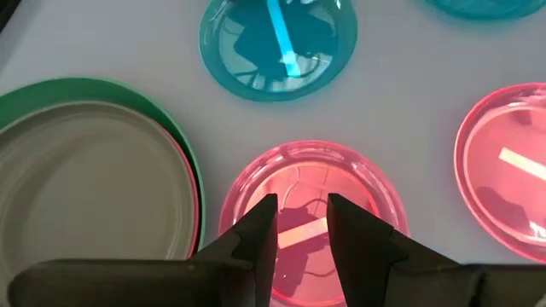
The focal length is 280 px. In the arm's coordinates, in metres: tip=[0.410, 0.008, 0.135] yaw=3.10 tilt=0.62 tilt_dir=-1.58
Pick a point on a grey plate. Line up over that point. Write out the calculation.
Grey plate: at (85, 178)
Where the gripper would land: (292, 218)
Gap right in the picture ≈ -0.170 m
Gap up in the picture ≈ 0.032 m
Picture right, in the arm's axes = (cos(yaw), sin(yaw)) = (cos(3.10), sin(3.10)) = (-0.999, 0.042)
Picture up, in the arm's axes = (-sin(yaw), cos(yaw)) = (-0.042, -0.999)
Move = gap right × picture right + gap up × picture up = -0.170 × (-0.999, 0.042) + 0.032 × (-0.042, -0.999) = (0.168, -0.039) m
Target = tip + move = (0.410, 0.008) + (0.168, -0.039) = (0.578, -0.031) m
Distance to move = √(0.168² + (-0.039)²) = 0.172 m
Lined up before the move (within 0.02 m)? 0.172 ≥ 0.02, so no
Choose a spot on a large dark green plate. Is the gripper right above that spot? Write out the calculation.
Large dark green plate: at (184, 146)
Where the gripper would land: (292, 218)
Gap right in the picture ≈ -0.089 m
Gap up in the picture ≈ 0.058 m
Picture right, in the arm's axes = (cos(yaw), sin(yaw)) = (cos(3.10), sin(3.10)) = (-0.999, 0.042)
Picture up, in the arm's axes = (-sin(yaw), cos(yaw)) = (-0.042, -0.999)
Move = gap right × picture right + gap up × picture up = -0.089 × (-0.999, 0.042) + 0.058 × (-0.042, -0.999) = (0.086, -0.062) m
Target = tip + move = (0.410, 0.008) + (0.086, -0.062) = (0.496, -0.054) m
Distance to move = √(0.086² + (-0.062)²) = 0.106 m
Lined up (within 0.02 m)? 0.106 ≥ 0.02, so no
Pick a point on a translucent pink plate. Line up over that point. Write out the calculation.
Translucent pink plate: at (311, 192)
Where the gripper would land: (292, 218)
Gap right in the picture ≈ 0.016 m
Gap up in the picture ≈ 0.022 m
Picture right, in the arm's axes = (cos(yaw), sin(yaw)) = (cos(3.10), sin(3.10)) = (-0.999, 0.042)
Picture up, in the arm's axes = (-sin(yaw), cos(yaw)) = (-0.042, -0.999)
Move = gap right × picture right + gap up × picture up = 0.016 × (-0.999, 0.042) + 0.022 × (-0.042, -0.999) = (-0.017, -0.021) m
Target = tip + move = (0.410, 0.008) + (-0.017, -0.021) = (0.393, -0.013) m
Distance to move = √((-0.017)² + (-0.021)²) = 0.027 m
Lined up before the move (within 0.02 m)? 0.027 ≥ 0.02, so no
